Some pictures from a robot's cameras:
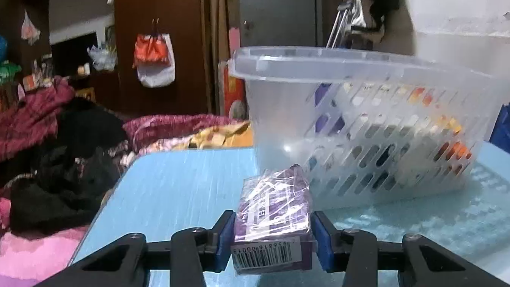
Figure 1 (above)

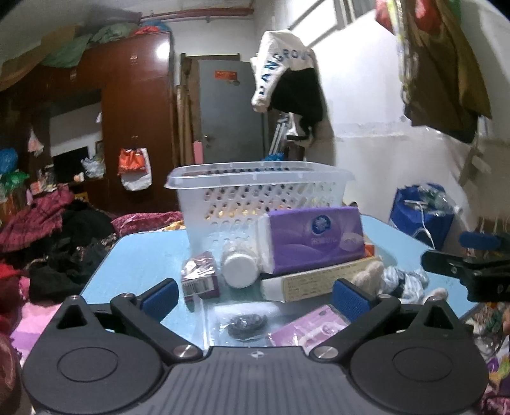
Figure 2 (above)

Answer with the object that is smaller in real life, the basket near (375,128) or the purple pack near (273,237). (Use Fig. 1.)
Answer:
the purple pack
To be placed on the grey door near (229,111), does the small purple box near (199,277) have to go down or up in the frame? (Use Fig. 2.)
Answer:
up
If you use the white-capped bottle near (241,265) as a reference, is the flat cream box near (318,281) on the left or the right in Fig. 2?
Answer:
right
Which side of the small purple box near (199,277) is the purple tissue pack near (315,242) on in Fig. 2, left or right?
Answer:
right
